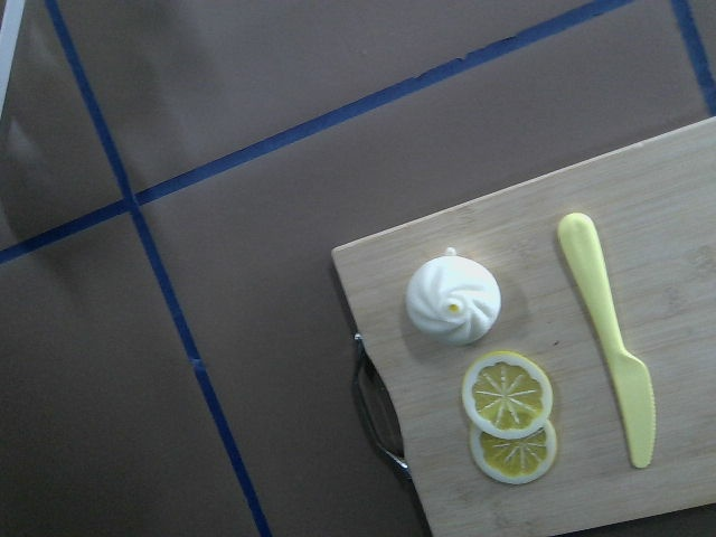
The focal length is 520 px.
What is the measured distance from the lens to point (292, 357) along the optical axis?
1.265 feet

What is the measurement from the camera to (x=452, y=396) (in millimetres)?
361

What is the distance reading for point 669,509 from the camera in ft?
1.14

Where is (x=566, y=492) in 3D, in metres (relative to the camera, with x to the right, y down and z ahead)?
(0.142, 0.151, 0.355)

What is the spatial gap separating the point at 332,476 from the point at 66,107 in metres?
0.34

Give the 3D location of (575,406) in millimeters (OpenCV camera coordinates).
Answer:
(143, 89, 343)

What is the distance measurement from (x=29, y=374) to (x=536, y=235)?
39.2 cm

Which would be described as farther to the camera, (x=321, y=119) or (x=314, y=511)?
(x=314, y=511)

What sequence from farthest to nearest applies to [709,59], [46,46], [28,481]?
[28,481] > [46,46] > [709,59]

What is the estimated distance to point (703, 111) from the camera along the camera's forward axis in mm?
338

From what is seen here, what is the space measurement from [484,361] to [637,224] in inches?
5.09

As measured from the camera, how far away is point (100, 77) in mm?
370

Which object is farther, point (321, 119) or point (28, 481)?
point (28, 481)

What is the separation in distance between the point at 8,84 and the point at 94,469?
29.8 centimetres

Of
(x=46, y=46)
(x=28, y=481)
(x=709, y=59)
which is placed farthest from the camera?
(x=28, y=481)

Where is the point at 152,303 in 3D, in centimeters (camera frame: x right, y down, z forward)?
(-15.4, 2.4, 38.9)

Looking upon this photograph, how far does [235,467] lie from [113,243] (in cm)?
19.2

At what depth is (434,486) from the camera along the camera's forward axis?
0.37m

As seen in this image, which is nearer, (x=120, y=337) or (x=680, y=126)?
(x=680, y=126)

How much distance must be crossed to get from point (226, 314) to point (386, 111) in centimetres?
18.6

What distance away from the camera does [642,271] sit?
0.33m

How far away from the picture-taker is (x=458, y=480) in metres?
0.36

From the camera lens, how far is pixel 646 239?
0.33 m
